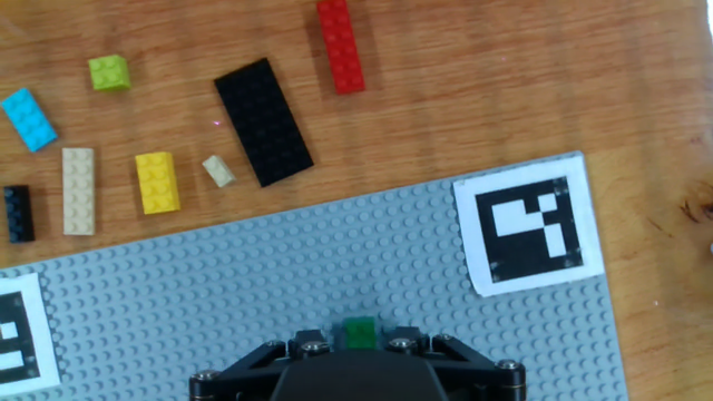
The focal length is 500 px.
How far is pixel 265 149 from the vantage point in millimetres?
275

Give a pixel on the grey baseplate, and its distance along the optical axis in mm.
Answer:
(333, 267), 279 mm

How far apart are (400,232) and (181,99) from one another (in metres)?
0.143

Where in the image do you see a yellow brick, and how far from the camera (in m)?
(156, 183), 0.272 m

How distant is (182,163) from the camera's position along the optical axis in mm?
282

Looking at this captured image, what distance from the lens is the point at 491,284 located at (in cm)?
27.7

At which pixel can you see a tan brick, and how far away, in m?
[77, 191], 0.280 m

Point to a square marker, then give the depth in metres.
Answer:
(533,233), 0.276 metres

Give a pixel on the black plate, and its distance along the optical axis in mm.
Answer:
(264, 120), 275 mm

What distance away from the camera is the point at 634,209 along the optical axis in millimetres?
277

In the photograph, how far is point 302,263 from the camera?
281mm

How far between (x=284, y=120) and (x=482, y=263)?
0.134 m

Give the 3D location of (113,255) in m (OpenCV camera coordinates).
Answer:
(-0.139, 0.027, 0.284)

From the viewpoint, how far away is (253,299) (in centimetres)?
28.1

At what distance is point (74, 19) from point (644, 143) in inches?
12.65

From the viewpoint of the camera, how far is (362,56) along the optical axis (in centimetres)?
27.7

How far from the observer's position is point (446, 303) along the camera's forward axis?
0.280 meters

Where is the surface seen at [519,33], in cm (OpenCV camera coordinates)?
(8.6, -9.4, 27.4)

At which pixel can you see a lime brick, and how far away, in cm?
(109, 72), 27.0 cm

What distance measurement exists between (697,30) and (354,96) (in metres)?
0.189
